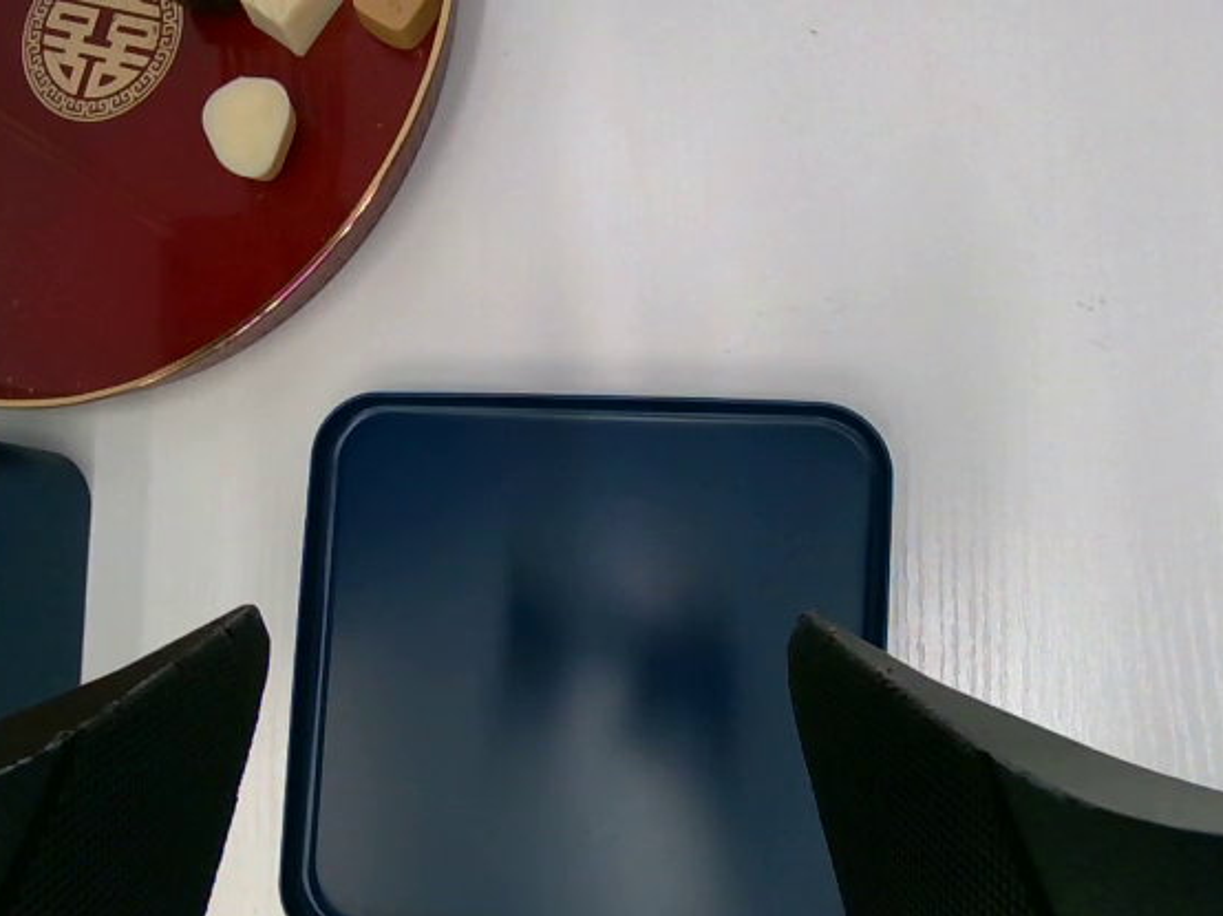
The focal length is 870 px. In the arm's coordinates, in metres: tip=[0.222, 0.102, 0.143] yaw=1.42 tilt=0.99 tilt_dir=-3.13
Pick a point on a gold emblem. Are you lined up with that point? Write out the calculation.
Gold emblem: pixel (100, 51)
Going straight down, the gripper lands at: (626, 626)
Offset right in the image: about -0.200 m
Offset up in the image: about 0.215 m
Image right, in the arm's axes = (cos(yaw), sin(yaw)) = (cos(1.42), sin(1.42)) = (0.150, 0.989)
Image up, in the arm's axes = (-sin(yaw), cos(yaw)) = (-0.989, 0.150)
Move = offset right * image right + offset up * image up = -0.200 * (0.150, 0.989) + 0.215 * (-0.989, 0.150) = (-0.243, -0.166) m
Goal = tip + move = (0.222, 0.102) + (-0.243, -0.166) = (-0.021, -0.064) m
Length of the move = sqrt((-0.243)^2 + (-0.166)^2) = 0.294 m
Lined up (within 0.02 m)? 0.294 >= 0.02, so no
